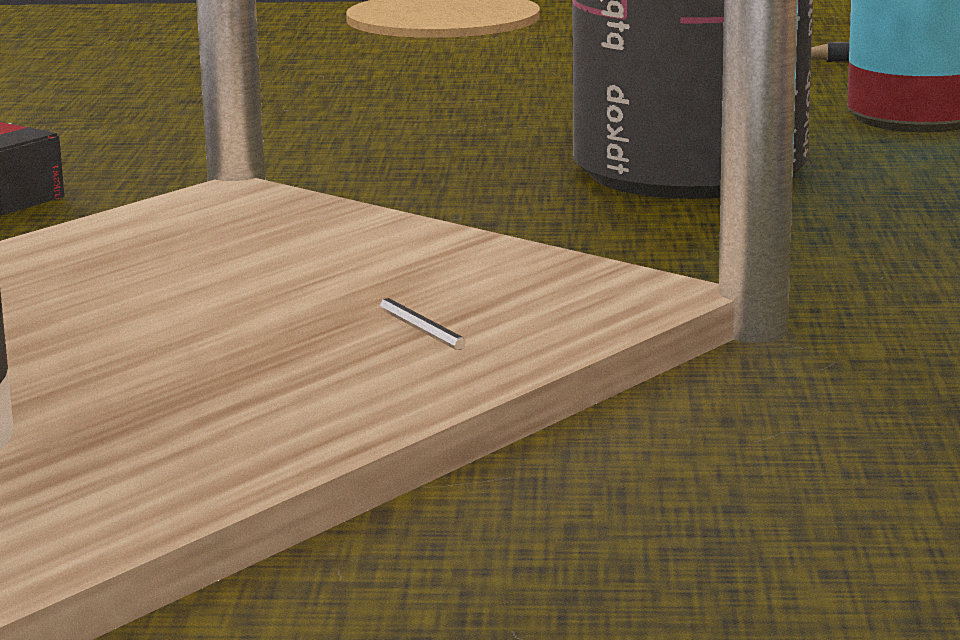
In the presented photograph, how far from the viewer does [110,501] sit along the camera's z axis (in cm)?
45.5

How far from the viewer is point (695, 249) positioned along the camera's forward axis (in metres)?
0.66

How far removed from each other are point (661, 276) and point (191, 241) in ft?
0.47

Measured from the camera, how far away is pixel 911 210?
69.2 cm

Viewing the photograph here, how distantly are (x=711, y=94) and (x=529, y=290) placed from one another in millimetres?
140

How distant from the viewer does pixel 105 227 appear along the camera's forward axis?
651mm

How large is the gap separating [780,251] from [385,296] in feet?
0.35

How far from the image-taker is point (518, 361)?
1.746ft

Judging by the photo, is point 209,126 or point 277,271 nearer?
point 277,271

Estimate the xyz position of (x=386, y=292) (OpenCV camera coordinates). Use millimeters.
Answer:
(-26, -8, 586)

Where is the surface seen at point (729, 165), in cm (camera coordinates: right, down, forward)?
(6.6, -4.1, 56.4)

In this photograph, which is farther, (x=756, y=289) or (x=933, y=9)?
(x=933, y=9)

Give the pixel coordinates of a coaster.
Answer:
(442, 17)

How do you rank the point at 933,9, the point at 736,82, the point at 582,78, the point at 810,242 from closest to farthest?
the point at 736,82
the point at 810,242
the point at 582,78
the point at 933,9

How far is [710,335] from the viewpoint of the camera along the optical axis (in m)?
0.57

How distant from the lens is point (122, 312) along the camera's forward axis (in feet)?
1.88

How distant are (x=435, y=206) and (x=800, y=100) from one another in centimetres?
12.8

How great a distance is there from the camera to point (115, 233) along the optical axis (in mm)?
645
